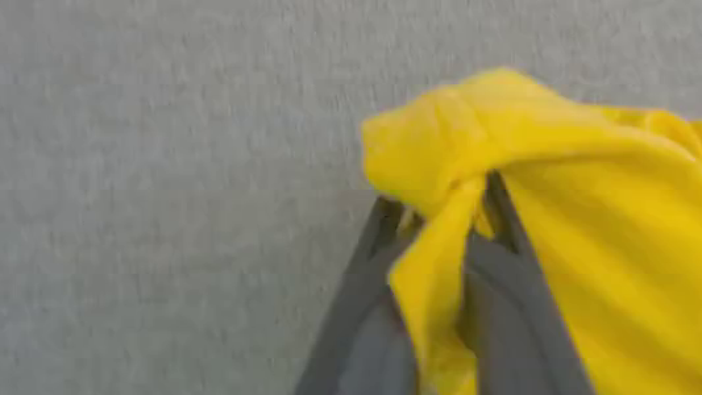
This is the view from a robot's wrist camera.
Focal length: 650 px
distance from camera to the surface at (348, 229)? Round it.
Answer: The surface at (348, 229) appears at a camera distance of 18cm.
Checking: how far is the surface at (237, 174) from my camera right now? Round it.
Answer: The distance from the camera to the surface at (237, 174) is 18cm.
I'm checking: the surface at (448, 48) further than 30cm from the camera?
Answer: no
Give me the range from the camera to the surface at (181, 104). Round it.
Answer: The estimated depth of the surface at (181, 104) from the camera is 18cm.
